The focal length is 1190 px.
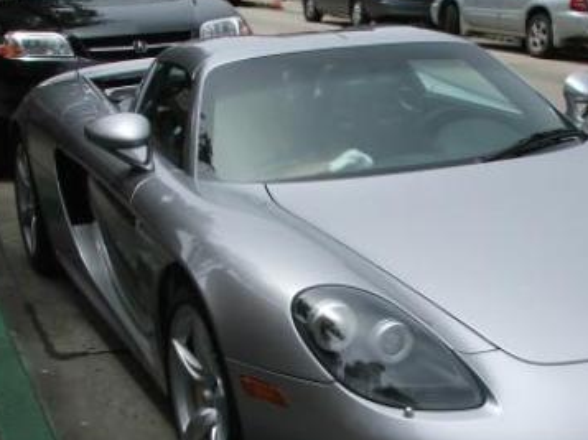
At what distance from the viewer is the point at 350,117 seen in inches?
165

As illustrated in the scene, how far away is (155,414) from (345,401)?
172cm

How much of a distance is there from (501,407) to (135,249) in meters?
1.79

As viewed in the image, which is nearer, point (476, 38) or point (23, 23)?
point (23, 23)

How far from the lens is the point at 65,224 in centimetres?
537

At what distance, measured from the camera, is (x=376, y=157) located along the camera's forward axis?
4.03 m

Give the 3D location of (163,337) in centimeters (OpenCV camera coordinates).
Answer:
(-42, 38, 384)

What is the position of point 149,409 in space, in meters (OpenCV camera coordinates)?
(-0.54, 0.71, 4.49)

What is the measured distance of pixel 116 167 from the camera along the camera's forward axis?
15.1ft

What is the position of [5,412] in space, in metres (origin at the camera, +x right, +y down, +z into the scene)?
(-1.04, 0.70, 4.35)

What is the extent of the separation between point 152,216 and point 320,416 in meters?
1.31

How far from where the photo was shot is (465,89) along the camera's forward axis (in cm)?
451

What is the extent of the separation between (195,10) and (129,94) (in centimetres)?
326

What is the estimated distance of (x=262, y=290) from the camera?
3.15 meters

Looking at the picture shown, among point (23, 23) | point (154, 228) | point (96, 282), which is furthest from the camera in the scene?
point (23, 23)

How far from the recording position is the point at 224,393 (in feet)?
10.7

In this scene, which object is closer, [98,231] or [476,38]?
[98,231]

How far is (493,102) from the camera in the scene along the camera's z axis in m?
4.45

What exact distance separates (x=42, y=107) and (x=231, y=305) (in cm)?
304

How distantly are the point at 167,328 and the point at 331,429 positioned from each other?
106 cm

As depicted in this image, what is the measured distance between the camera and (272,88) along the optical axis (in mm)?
4298

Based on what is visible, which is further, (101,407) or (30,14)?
(30,14)

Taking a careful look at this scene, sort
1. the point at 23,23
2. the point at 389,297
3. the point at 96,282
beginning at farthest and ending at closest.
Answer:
the point at 23,23 > the point at 96,282 > the point at 389,297
